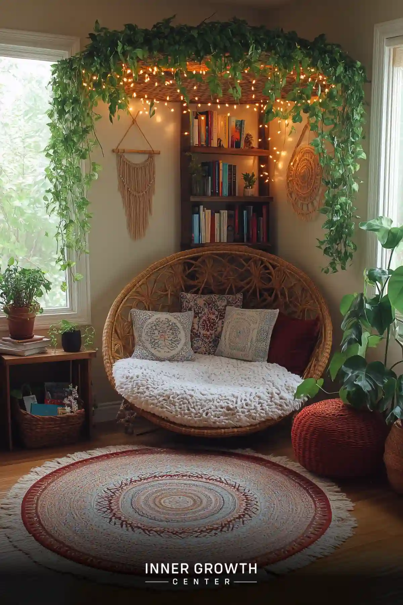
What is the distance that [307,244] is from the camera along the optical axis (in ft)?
14.4

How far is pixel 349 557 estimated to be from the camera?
8.09 feet

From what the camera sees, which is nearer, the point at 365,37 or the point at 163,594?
the point at 163,594

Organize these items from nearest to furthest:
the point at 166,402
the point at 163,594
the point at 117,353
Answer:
the point at 163,594 < the point at 166,402 < the point at 117,353

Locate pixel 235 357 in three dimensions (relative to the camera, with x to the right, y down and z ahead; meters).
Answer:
(0.22, 0.36, 4.12)

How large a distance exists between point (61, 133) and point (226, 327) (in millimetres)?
1588

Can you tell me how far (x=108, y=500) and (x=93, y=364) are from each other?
1446 millimetres

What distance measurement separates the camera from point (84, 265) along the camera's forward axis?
13.7 ft

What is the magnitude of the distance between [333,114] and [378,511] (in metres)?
2.17

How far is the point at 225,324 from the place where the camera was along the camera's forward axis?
423 centimetres

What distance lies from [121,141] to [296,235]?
1.37m

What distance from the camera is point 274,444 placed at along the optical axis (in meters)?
3.74

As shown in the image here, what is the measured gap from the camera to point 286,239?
458 cm

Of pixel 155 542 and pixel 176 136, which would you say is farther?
pixel 176 136

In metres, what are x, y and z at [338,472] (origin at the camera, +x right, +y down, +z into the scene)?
(0.67, 0.84, 3.13)

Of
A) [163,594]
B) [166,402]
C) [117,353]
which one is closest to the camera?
[163,594]

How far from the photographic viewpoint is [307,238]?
4.37 meters

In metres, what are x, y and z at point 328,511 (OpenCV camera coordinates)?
(0.57, 0.93, 2.85)

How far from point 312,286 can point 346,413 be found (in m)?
1.15

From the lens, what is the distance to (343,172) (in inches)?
146

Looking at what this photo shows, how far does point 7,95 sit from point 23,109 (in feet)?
0.38

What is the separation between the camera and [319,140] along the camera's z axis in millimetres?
3639
